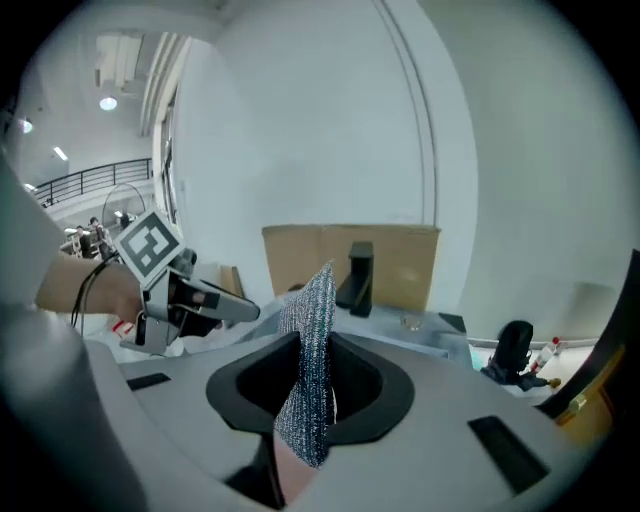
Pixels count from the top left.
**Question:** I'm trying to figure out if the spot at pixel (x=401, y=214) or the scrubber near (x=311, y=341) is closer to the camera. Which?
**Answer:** the scrubber near (x=311, y=341)

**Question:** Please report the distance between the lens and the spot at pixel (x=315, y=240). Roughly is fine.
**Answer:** 449 millimetres

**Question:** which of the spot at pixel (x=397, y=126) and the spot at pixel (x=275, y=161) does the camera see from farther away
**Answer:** the spot at pixel (x=275, y=161)

